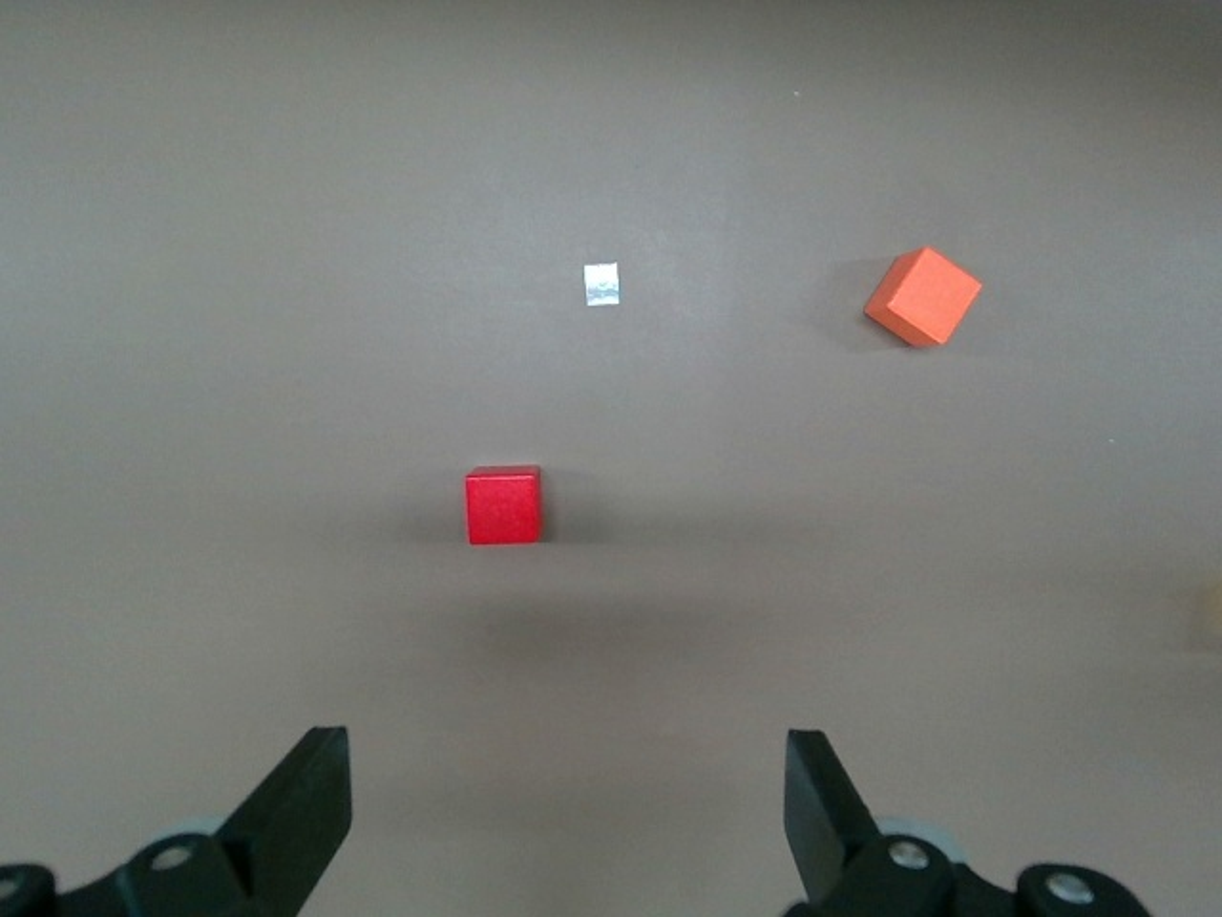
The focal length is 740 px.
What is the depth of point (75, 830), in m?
0.591
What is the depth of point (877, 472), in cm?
57.0
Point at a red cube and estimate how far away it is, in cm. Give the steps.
Pixel: (505, 507)
Edges: (464, 506), (543, 506)
Apparent size = 543 - 464 = 79 px
Physical size ≈ 5.4 cm
Distance from the camera = focal length * physical size / apparent size = 740 * 5.4 / 79 = 50.6 cm
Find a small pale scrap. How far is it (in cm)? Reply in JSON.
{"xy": [604, 285], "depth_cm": 54.5}
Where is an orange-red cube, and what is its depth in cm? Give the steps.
Pixel: (925, 297)
Edges: (896, 337), (948, 260)
Apparent size = sqrt((948 - 896)^2 + (337 - 260)^2) = 93 px
Physical size ≈ 6.3 cm
Distance from the camera = focal length * physical size / apparent size = 740 * 6.3 / 93 = 50.1 cm
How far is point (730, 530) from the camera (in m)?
0.573
